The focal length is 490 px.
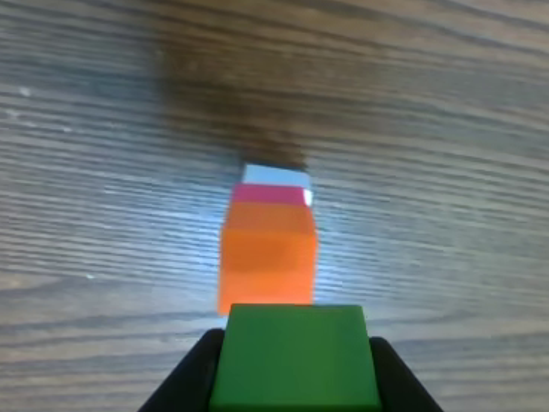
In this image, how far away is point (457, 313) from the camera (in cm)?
22.2

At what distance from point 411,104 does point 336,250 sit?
0.068 metres

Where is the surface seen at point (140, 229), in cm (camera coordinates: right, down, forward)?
(-5.6, 1.0, 20.8)

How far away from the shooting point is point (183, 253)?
0.694ft

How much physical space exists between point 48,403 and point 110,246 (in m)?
0.091

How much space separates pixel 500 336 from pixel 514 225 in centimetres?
5.7

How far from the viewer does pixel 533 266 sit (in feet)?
0.704

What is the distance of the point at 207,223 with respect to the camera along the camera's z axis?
0.207m

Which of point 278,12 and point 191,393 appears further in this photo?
point 278,12

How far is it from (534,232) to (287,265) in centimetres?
13.6

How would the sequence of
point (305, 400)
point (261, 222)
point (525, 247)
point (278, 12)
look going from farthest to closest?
point (525, 247) > point (278, 12) > point (261, 222) > point (305, 400)

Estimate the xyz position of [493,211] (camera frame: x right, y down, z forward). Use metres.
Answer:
(0.094, 0.003, 0.206)

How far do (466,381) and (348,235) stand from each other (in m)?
0.099

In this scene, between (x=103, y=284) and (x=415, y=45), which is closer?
(x=415, y=45)

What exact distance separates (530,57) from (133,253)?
0.592 feet

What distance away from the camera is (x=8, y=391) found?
234 millimetres

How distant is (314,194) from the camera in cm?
20.3

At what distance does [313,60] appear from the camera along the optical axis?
0.186m

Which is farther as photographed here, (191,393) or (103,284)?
(103,284)

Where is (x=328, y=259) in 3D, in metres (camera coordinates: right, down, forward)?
(0.024, 0.024, 0.213)

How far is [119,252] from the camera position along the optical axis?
0.211 m

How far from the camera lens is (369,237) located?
0.688 ft

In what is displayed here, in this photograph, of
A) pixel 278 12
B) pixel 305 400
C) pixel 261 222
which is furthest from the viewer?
pixel 278 12
